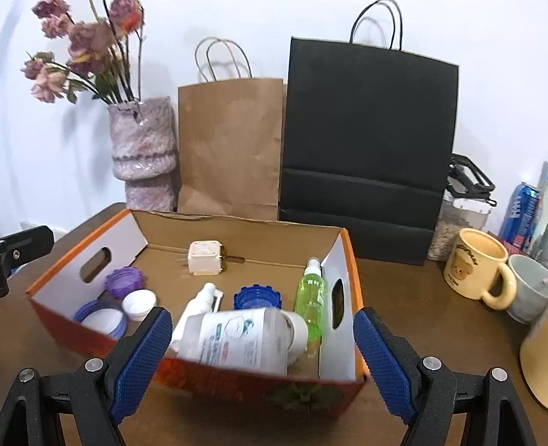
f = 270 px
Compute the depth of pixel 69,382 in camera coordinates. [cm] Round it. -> It's roughly 5 centimeters from the lens.
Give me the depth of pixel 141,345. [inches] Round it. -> Approximately 3 inches.
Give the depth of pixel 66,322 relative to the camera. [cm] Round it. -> It's 17 centimeters away.
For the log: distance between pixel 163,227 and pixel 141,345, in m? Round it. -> Approximately 0.33 meters.
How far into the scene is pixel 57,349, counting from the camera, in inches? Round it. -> Roughly 8 inches.
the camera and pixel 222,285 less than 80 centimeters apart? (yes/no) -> yes
